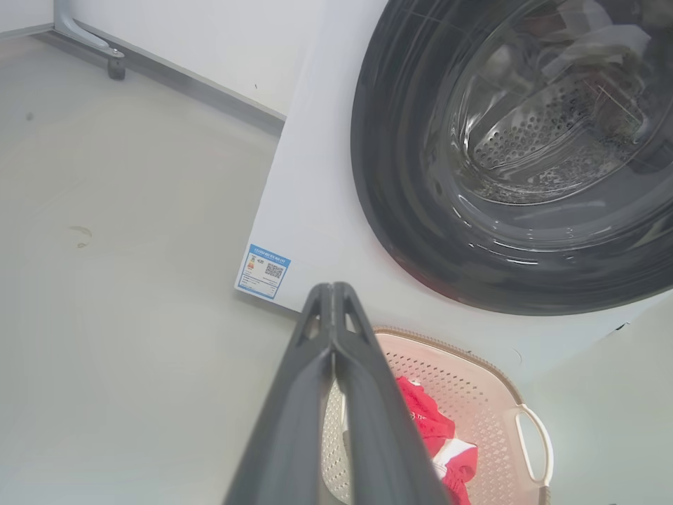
Query: Does the spot at pixel (66, 316) lie farther from the camera than the spot at pixel (184, 253)?
(A) Yes
(B) No
Result: (B) No
Query: Calculate the distance from the basket @ (486, 393) to the spot at pixel (250, 257).
(A) 27 centimeters
(B) 44 centimeters
Result: (B) 44 centimeters
Query: Range to the basket @ (486, 393)?
(A) 26 centimeters
(B) 111 centimeters
(C) 228 centimeters
(D) 54 centimeters
Result: (D) 54 centimeters
Query: How far does the spot at pixel (411, 290) sit from the spot at pixel (364, 139)?
(A) 26 centimeters
(B) 6 centimeters
(C) 16 centimeters
(D) 10 centimeters
Result: (A) 26 centimeters
Query: Need depth of the spot at pixel (49, 287) from the camera.
(A) 51 centimeters
(B) 34 centimeters
Result: (A) 51 centimeters
Query: Guess how far the spot at pixel (250, 257) is from the lens.
(A) 29 centimeters
(B) 55 centimeters
Result: (B) 55 centimeters
Query: Is the spot at pixel (364, 139) more in the foreground than the spot at pixel (411, 290)?
(A) No
(B) Yes
Result: (B) Yes
Query: Give me the depth of the spot at pixel (252, 257).
(A) 28 centimeters
(B) 108 centimeters
(C) 55 centimeters
(D) 212 centimeters
Result: (C) 55 centimeters
